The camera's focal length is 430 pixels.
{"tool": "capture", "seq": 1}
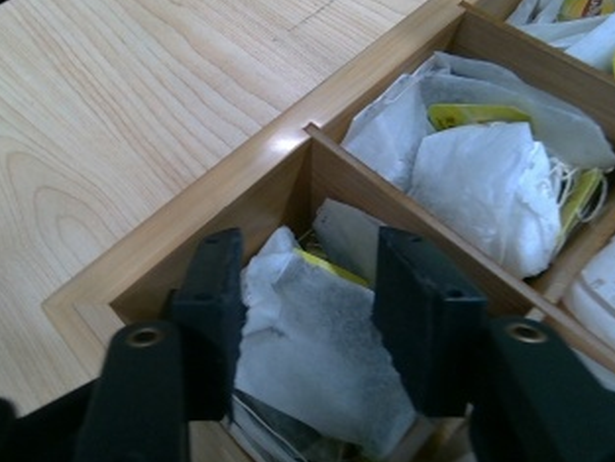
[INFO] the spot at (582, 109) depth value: 12.9 cm
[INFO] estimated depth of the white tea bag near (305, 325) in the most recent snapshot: 11.0 cm
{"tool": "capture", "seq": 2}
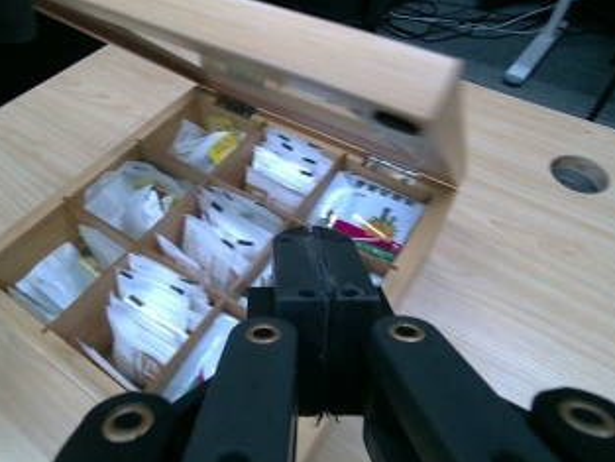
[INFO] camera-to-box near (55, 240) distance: 28.0 cm
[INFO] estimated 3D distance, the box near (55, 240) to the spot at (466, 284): 29.9 cm
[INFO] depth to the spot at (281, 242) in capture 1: 12.9 cm
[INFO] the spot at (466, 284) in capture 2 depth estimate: 33.3 cm
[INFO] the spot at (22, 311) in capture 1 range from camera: 16.7 cm
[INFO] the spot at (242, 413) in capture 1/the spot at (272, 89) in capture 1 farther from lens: The spot at (272, 89) in capture 1
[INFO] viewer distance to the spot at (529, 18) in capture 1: 16.1 cm
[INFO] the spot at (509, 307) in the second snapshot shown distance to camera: 32.2 cm
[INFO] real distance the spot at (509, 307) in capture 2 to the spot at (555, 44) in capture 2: 190.0 cm
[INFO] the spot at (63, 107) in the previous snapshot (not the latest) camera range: 21.6 cm
